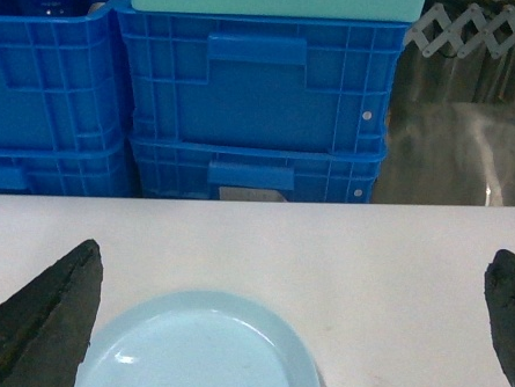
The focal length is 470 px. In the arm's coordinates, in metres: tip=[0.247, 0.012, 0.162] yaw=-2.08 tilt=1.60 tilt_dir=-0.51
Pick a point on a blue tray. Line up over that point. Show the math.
Blue tray: at (197, 365)
Going straight down, the gripper lands: below the image
Gap right in the image ≈ -0.048 m
Gap up in the image ≈ 0.156 m
Image right, in the arm's axes = (cos(yaw), sin(yaw)) = (cos(-2.08), sin(-2.08)) = (-0.487, -0.873)
Image up, in the arm's axes = (-sin(yaw), cos(yaw)) = (0.873, -0.487)
Move = gap right · image right + gap up · image up = -0.048 · (-0.487, -0.873) + 0.156 · (0.873, -0.487) = (0.160, -0.034) m
Goal = tip + move = (0.247, 0.012) + (0.160, -0.034) = (0.407, -0.022) m
Distance to move = √(0.160² + (-0.034)²) = 0.164 m
Lined up to begin with (within 0.02 m)? 0.164 ≥ 0.02, so no
